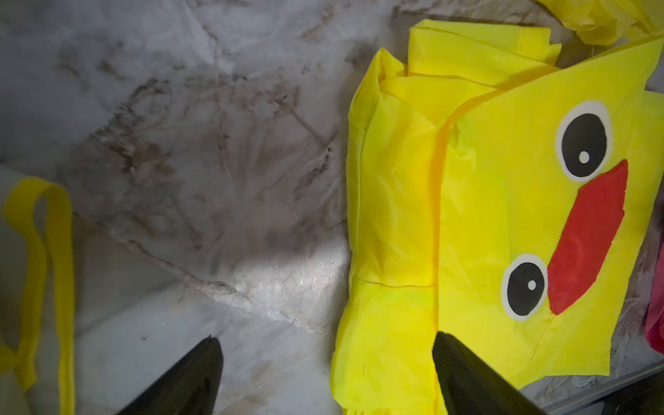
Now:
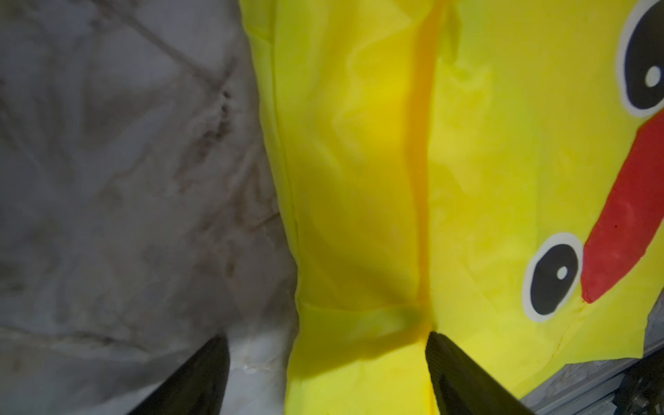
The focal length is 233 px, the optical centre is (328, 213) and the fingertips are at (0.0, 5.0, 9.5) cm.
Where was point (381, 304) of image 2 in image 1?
[407, 284]
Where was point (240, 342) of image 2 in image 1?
[307, 307]
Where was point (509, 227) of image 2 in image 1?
[490, 243]
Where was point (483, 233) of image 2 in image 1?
[473, 244]
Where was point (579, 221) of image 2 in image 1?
[541, 248]
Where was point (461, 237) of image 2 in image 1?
[459, 244]
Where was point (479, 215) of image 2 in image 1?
[470, 235]
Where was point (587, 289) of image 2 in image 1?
[553, 302]
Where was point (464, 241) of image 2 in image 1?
[461, 247]
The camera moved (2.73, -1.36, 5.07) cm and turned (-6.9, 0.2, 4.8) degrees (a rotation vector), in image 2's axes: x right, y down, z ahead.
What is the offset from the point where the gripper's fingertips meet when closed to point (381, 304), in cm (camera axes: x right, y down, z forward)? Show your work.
Match in image 1: (407, 284)
Lens distortion: small
With the camera's turn undone = (407, 284) rotated by (6.9, -0.2, -4.8) degrees = (408, 248)
Shift in y = 248 - 304 = -56 px
Pixels from centre = 248 - 213 = 35 px
Depth = (focal length * move down - pixels from centre * move ahead) / shift = (233 * (-1.36) - 35 * 5.07) / (-56) = (-316.88 - 177.45) / (-56) = -494.33 / (-56) = 8.8 cm
Right of the camera: about 2.0 cm
Down from the camera: about 3.2 cm
From the fingertips = (right, down, depth) - fingertips = (2.0, 3.2, 8.8) - (0.0, 5.0, 9.5) = (2.0, -1.8, -0.7) cm
Between the fingers? no
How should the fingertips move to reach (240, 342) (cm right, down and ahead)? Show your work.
Match in image 1: (307, 307)
Lens distortion: small
With the camera's turn undone = (307, 307) rotated by (6.9, -0.2, -4.8) degrees = (314, 277)
Shift in x = 314 - 240 = 74 px
Pixels from centre = 314 - 328 = -14 px
Depth = (focal length * move right - pixels from centre * move ahead) / shift = (233 * 2.73 - (-14) * 5.07) / 74 = (636.09 - (-70.98)) / 74 = 707.07 / 74 = 9.6 cm
Right of the camera: about -3.6 cm
Down from the camera: about 4.9 cm
From the fingertips = (right, down, depth) - fingertips = (-3.6, 4.9, 9.6) - (0.0, 5.0, 9.5) = (-3.6, -0.1, 0.1) cm
Between the fingers? maybe
